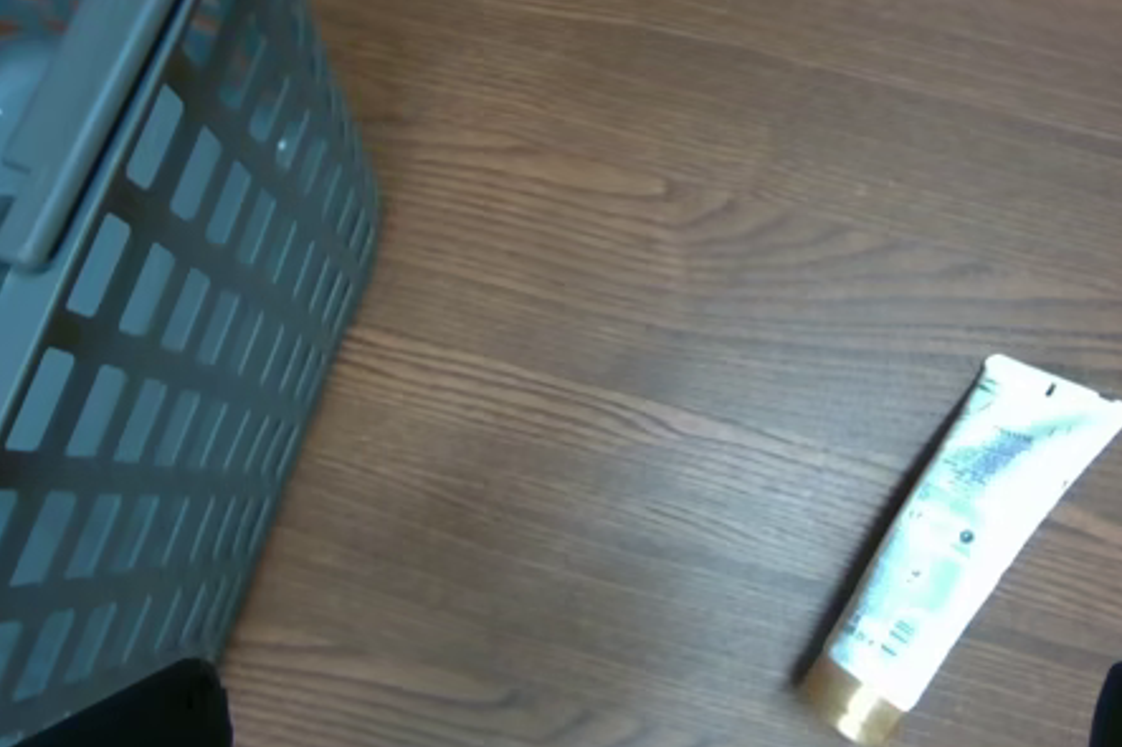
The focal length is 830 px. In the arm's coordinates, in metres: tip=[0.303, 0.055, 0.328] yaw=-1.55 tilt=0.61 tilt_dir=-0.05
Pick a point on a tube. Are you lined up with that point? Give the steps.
Tube: at (1032, 429)
Where the gripper would land if lowered straight down: (616, 583)
Error right in the picture ~ 0.205 m
Error up in the picture ~ 0.078 m
Picture right, in the arm's axes = (cos(yaw), sin(yaw)) = (cos(-1.55), sin(-1.55)) = (0.021, -1.000)
Picture up, in the arm's axes = (-sin(yaw), cos(yaw)) = (1.000, 0.021)
Move = error right * picture right + error up * picture up = 0.205 * (0.021, -1.000) + 0.078 * (1.000, 0.021) = (0.082, -0.203) m
Target = tip + move = (0.303, 0.055) + (0.082, -0.203) = (0.385, -0.148) m
Length of the move = sqrt(0.082**2 + (-0.203)**2) = 0.219 m
Lined up (within 0.02 m)? 0.219 >= 0.02, so no
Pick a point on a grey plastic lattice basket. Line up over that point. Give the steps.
Grey plastic lattice basket: at (107, 183)
Where the gripper would land if lowered straight down: (616, 583)
Error right in the picture ~ -0.122 m
Error up in the picture ~ 0.102 m
Picture right, in the arm's axes = (cos(yaw), sin(yaw)) = (cos(-1.55), sin(-1.55)) = (0.021, -1.000)
Picture up, in the arm's axes = (-sin(yaw), cos(yaw)) = (1.000, 0.021)
Move = error right * picture right + error up * picture up = -0.122 * (0.021, -1.000) + 0.102 * (1.000, 0.021) = (0.099, 0.124) m
Target = tip + move = (0.303, 0.055) + (0.099, 0.124) = (0.402, 0.179) m
Length of the move = sqrt(0.099**2 + 0.124**2) = 0.159 m
Already lined up (within 0.02 m)? 0.159 >= 0.02, so no
